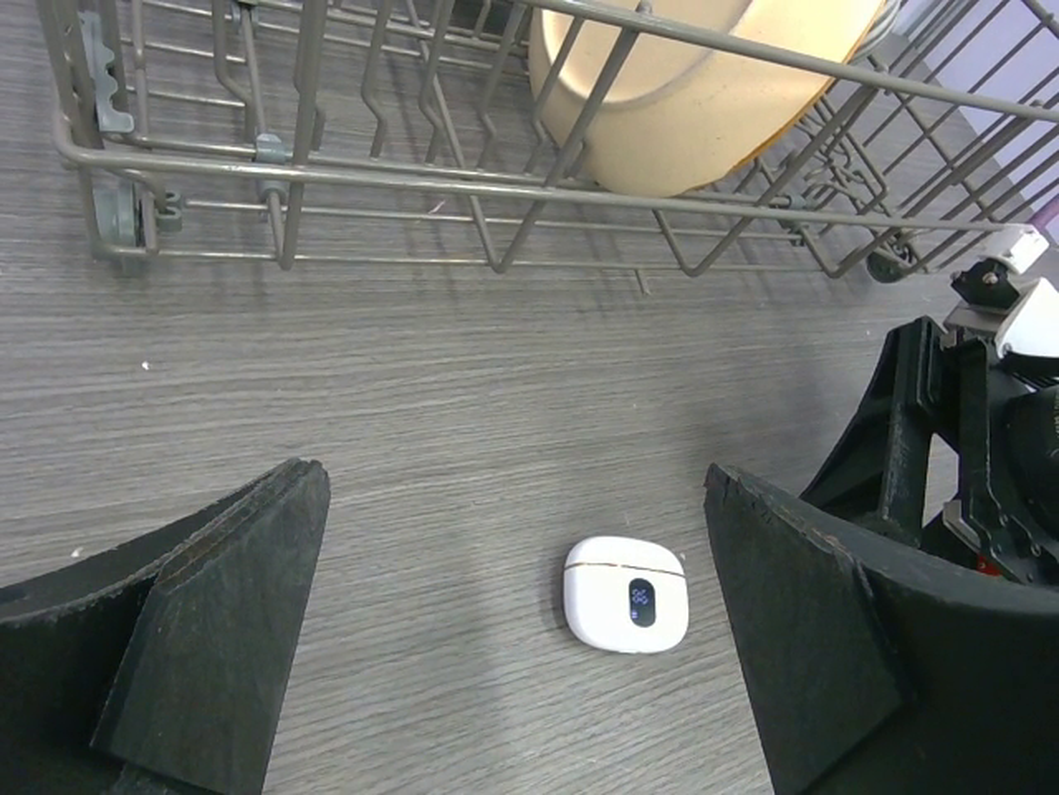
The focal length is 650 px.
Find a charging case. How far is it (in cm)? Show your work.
Position in the image: (622, 583)
Edges: (626, 539), (626, 651)
Size in the image = 651 − 539 = 112 px
Actual size ≈ 4.3 cm
Depth = focal length × actual size ÷ size in the image = 650 × 4.3 ÷ 112 = 25.0 cm
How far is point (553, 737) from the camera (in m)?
0.238
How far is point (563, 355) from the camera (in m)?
0.326
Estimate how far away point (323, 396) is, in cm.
26.6
